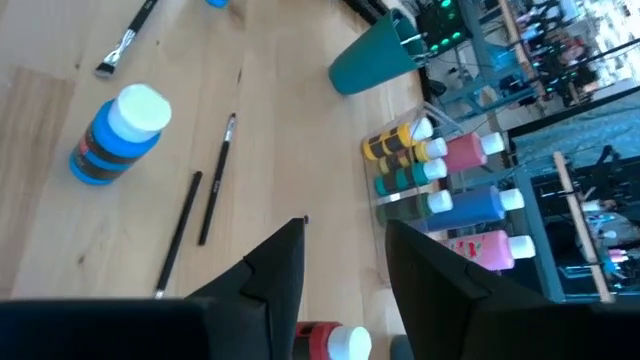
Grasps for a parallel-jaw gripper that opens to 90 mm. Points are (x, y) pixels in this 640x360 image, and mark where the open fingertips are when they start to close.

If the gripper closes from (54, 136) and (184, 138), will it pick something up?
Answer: Yes

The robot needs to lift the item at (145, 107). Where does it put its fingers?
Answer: [[76, 97], [167, 159]]

